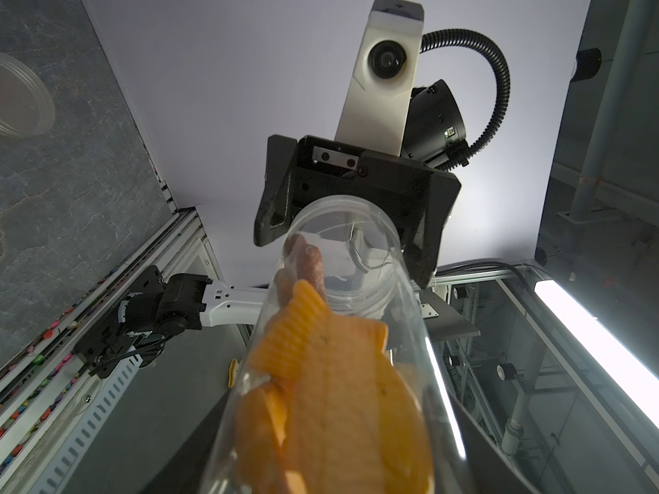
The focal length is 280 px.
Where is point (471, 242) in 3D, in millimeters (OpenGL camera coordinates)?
(387, 11, -758)

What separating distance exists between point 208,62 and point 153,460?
0.721 meters

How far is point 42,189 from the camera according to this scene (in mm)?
365

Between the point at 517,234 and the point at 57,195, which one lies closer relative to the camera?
the point at 57,195

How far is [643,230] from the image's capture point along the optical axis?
6.472ft

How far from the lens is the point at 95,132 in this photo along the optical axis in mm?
455

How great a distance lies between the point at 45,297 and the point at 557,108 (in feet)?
3.162

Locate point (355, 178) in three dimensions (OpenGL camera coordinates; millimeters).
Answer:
(18, 43, -187)

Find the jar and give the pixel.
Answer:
(405, 341)

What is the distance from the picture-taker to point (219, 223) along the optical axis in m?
0.741

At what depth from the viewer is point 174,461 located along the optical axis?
0.064 meters

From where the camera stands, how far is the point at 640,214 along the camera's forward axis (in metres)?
1.688

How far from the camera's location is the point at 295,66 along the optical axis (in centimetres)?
56.5

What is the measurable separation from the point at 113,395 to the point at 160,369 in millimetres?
109

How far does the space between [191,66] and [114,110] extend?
16.9cm

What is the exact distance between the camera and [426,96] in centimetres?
22.2

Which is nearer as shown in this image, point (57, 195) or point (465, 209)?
point (57, 195)
